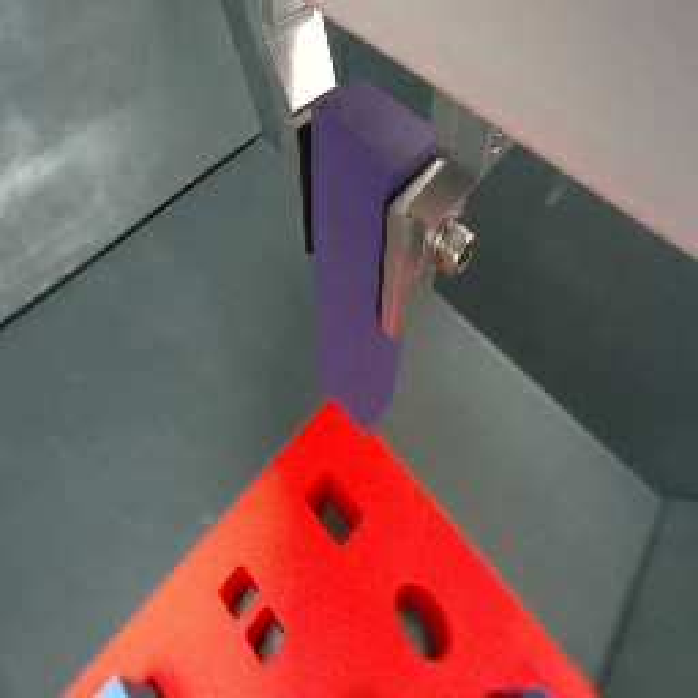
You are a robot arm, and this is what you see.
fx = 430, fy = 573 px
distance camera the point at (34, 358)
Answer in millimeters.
Maybe 371 mm.
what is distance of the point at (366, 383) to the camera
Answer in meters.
Looks like 0.179 m.
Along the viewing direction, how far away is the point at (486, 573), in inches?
It's 10.6 in away.
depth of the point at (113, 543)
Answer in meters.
Roughly 0.310 m from the viewpoint.
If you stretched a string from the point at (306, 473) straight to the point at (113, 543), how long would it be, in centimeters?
Around 15.2 cm, point to point.
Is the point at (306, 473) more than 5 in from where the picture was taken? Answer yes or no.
Yes
